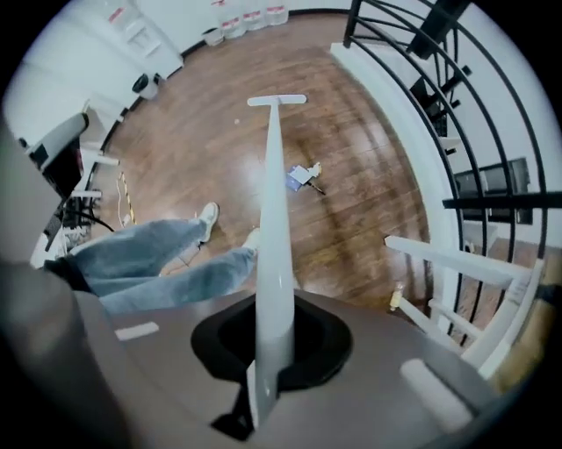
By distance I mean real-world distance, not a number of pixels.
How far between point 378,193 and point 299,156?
1.685 feet

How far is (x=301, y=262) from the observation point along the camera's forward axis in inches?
29.33

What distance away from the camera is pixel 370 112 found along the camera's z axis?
619 millimetres

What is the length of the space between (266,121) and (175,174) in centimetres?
77.9

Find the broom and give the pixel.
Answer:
[274,219]

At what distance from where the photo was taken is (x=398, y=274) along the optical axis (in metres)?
0.66

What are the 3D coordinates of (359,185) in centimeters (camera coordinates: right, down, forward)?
(46.4, -21.0, 67.5)

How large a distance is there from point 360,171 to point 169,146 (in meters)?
1.45

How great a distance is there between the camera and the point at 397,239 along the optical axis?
0.57 m

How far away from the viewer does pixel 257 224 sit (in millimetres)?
770

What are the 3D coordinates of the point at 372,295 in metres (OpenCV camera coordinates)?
(0.614, 0.484, 0.690)

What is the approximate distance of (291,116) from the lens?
696 millimetres

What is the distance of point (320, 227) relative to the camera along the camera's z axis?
721mm

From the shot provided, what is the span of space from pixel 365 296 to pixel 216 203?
114.1cm

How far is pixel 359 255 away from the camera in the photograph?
27.44 inches

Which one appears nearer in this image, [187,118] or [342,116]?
[342,116]
